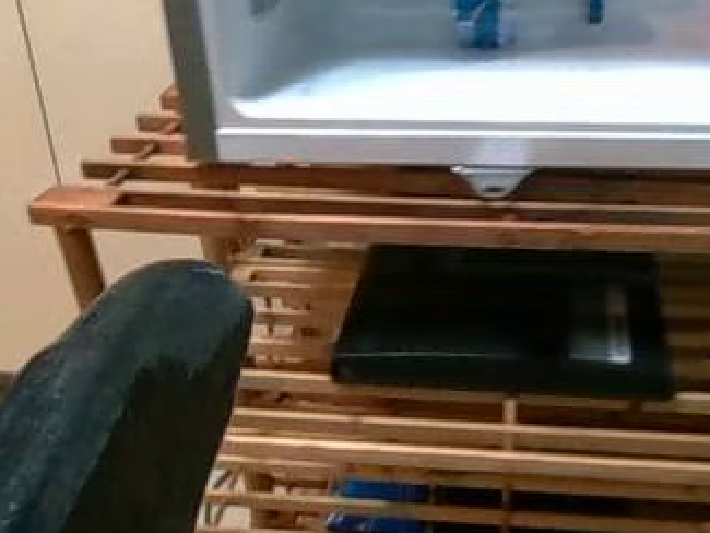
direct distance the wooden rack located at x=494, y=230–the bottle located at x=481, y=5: 227 millimeters
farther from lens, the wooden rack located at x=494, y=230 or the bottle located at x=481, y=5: The bottle
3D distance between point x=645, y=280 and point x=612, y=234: 236 millimeters
